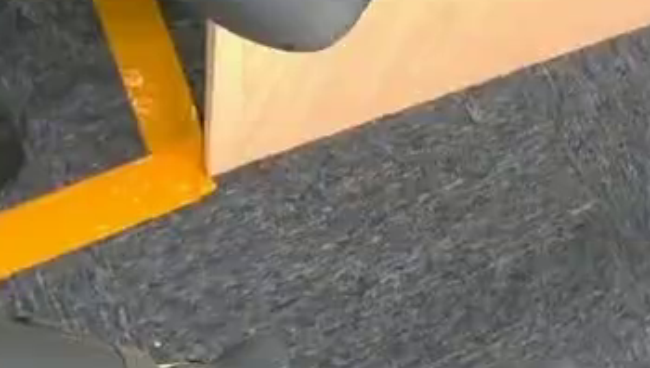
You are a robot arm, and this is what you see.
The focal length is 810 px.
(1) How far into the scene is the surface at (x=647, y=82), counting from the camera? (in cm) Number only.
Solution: 92
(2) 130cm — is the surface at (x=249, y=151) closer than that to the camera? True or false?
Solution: True.
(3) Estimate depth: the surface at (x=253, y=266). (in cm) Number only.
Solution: 83
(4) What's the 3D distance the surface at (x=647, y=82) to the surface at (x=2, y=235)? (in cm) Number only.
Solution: 72
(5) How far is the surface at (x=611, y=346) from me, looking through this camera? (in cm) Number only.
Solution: 86
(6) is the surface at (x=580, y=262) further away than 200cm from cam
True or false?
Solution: False.
